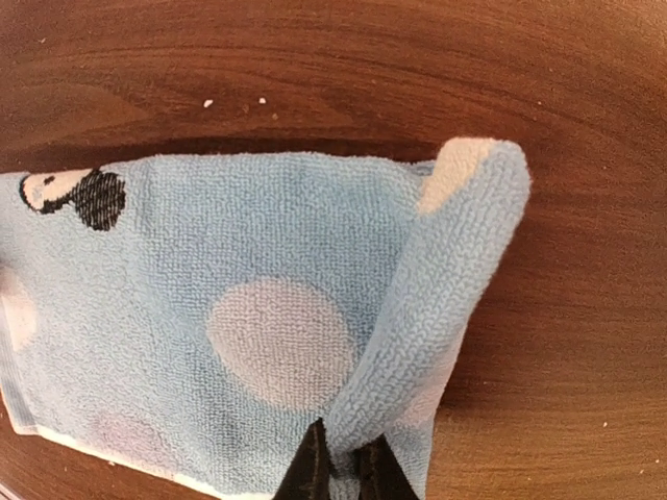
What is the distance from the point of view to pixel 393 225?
9.7 cm

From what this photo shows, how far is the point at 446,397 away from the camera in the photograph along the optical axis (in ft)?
0.383

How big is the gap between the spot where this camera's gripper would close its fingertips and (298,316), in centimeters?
3.8

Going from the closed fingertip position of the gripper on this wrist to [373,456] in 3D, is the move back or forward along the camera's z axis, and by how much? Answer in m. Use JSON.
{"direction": "back", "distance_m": 0.021}

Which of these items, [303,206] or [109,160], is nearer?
[303,206]

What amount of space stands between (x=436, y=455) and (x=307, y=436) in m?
0.068

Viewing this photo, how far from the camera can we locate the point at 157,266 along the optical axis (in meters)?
0.105

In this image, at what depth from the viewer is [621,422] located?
11.1 cm

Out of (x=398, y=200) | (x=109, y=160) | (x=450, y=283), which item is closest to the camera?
(x=450, y=283)

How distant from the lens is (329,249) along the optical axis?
10.1cm

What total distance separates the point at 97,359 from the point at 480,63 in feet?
0.599

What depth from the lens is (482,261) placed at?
0.072m

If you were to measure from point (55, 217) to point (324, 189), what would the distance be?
10.5cm

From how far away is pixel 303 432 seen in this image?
10.4 centimetres

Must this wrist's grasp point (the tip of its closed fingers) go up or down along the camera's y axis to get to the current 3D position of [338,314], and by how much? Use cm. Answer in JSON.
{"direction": "up", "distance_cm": 3.5}

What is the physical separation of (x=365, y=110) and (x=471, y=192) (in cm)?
5.7

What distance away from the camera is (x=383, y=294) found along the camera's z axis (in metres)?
0.099

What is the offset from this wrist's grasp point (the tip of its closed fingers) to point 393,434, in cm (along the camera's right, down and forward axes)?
(1.5, 0.2, 0.4)

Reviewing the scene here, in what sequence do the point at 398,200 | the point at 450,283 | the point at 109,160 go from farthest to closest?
the point at 109,160, the point at 398,200, the point at 450,283

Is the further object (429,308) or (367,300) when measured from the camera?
(367,300)

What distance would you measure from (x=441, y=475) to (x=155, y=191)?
15.0 centimetres

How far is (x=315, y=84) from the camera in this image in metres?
0.115

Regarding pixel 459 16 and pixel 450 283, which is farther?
pixel 459 16

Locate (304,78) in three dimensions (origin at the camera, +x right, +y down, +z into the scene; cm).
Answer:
(-1.2, -6.0, 11.5)

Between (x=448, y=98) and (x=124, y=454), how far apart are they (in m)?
0.189

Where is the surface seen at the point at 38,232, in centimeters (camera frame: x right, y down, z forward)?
(-12.1, -0.6, 10.6)

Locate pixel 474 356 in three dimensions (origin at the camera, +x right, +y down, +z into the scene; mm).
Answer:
(48, 39, 115)
